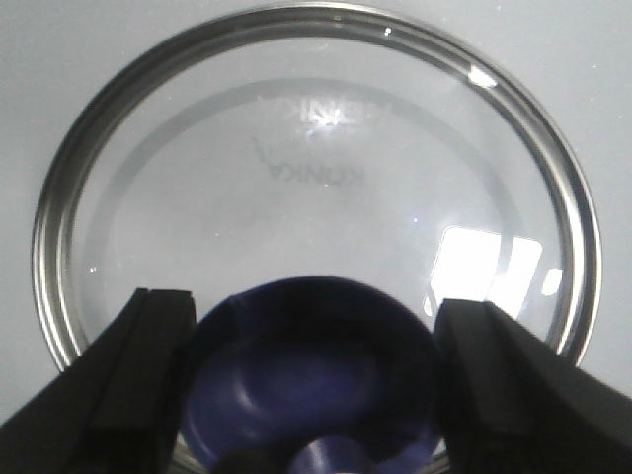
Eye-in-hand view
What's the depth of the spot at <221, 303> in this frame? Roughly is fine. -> Around 11 cm.
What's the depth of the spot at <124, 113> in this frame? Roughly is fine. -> Around 16 cm.
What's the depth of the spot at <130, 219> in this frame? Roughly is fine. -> Around 17 cm.
